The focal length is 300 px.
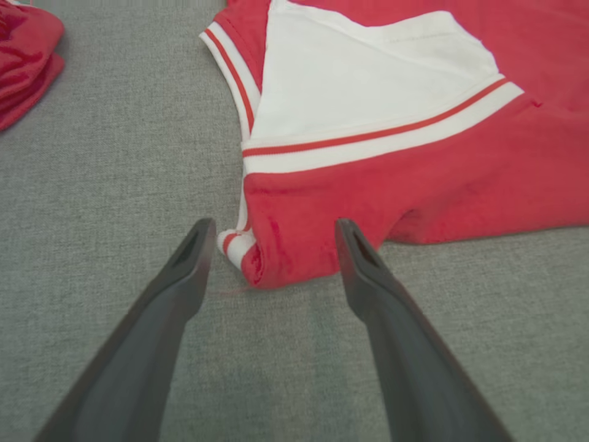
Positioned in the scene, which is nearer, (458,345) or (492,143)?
(458,345)

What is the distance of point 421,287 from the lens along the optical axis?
0.142 metres

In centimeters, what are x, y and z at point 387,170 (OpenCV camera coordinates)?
(4.2, -2.3, 14.0)

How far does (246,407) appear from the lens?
0.119 meters

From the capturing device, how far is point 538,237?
0.158 m

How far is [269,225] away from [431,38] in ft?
0.519

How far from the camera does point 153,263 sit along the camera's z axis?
0.426 ft

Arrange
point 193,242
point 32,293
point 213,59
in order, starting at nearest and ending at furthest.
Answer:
point 193,242
point 32,293
point 213,59

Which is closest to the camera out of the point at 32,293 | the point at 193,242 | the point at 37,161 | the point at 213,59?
the point at 193,242

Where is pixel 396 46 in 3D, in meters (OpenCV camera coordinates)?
(0.061, -0.106, 0.182)

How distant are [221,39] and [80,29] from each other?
10.3 cm

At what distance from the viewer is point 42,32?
150mm

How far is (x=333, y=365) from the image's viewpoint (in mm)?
128

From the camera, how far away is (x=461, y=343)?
138 mm

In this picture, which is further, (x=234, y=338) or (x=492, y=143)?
(x=492, y=143)

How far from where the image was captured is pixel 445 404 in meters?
0.058

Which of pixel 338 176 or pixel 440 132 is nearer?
pixel 338 176

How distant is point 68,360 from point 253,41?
7.45 inches

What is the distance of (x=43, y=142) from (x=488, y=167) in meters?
0.229

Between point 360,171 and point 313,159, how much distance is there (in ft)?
0.070

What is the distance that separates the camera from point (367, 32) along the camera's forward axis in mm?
187

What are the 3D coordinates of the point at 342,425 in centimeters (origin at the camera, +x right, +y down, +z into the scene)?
(1.9, 8.2, 12.3)
